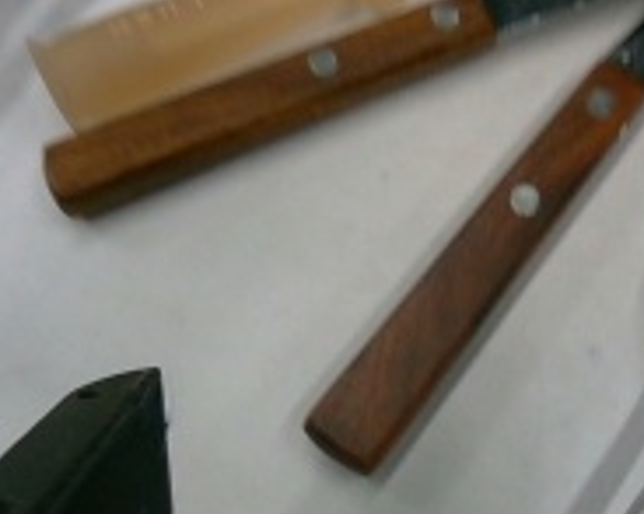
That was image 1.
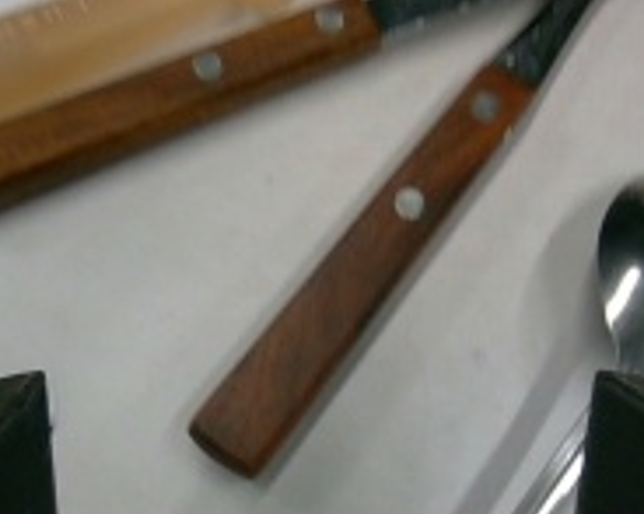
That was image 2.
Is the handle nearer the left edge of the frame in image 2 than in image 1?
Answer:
yes
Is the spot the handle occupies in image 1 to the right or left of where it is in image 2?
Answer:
right
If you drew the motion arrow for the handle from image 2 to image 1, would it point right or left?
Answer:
right
